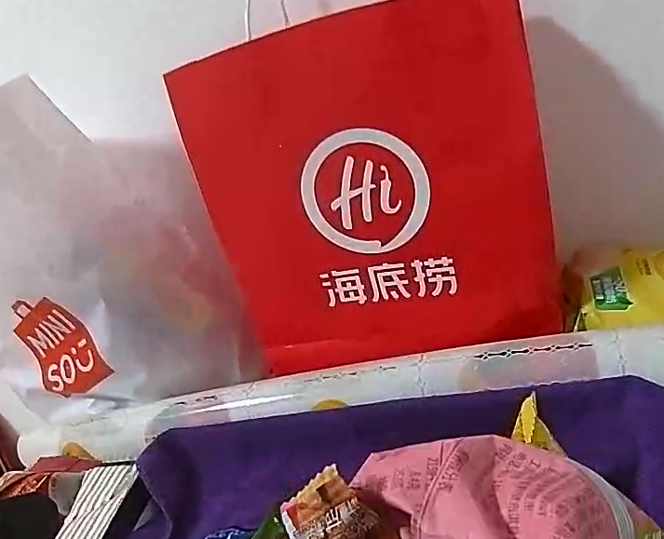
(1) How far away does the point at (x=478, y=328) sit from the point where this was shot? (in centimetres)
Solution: 37.8 centimetres from the camera.
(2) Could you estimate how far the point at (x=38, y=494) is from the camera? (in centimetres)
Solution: Its depth is about 17.0 centimetres.
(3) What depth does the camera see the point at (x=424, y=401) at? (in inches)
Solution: Its depth is about 13.5 inches.
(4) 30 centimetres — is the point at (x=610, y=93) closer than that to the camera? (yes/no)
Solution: no
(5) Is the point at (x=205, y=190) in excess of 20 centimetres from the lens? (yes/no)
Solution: yes
